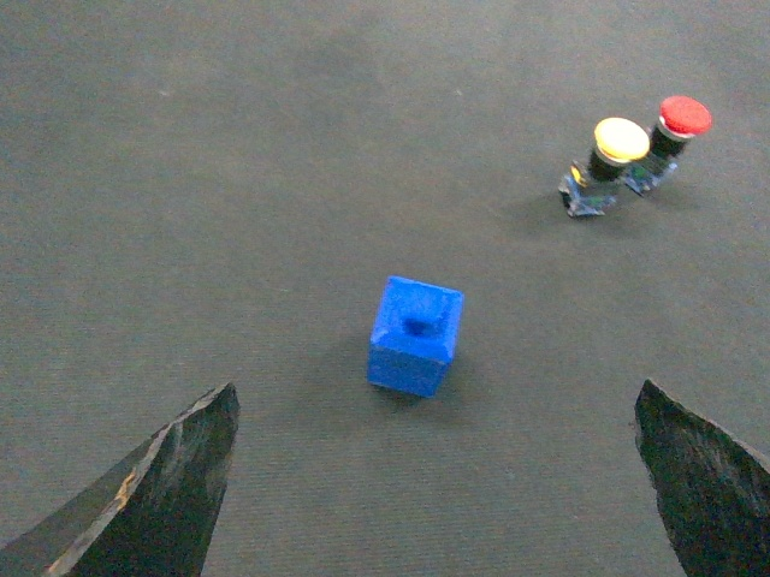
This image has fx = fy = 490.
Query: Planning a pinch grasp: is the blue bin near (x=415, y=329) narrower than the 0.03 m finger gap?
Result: No
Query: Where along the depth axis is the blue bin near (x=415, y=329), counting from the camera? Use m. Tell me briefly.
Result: Looks like 0.272 m.
